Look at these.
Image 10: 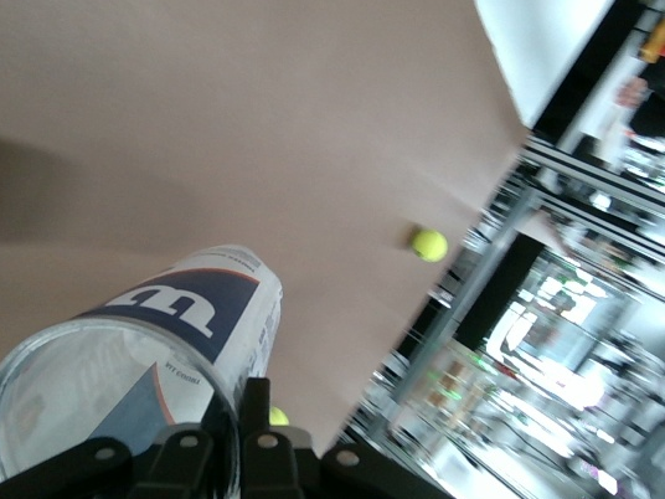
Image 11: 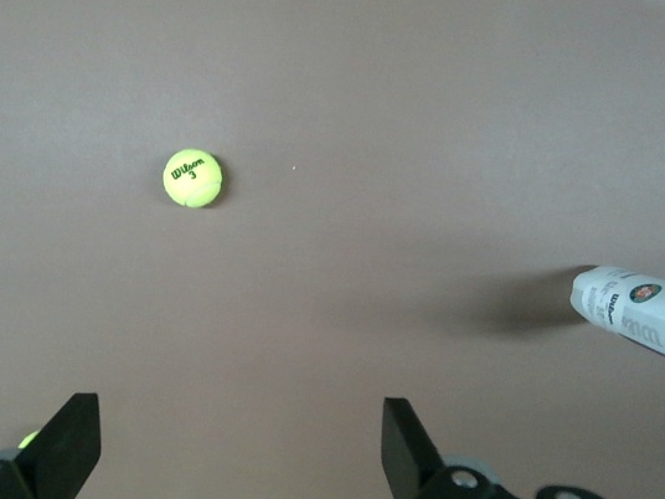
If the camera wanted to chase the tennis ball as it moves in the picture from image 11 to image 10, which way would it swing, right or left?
right
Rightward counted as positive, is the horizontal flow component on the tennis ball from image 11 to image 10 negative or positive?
positive
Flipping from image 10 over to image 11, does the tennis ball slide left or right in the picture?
left
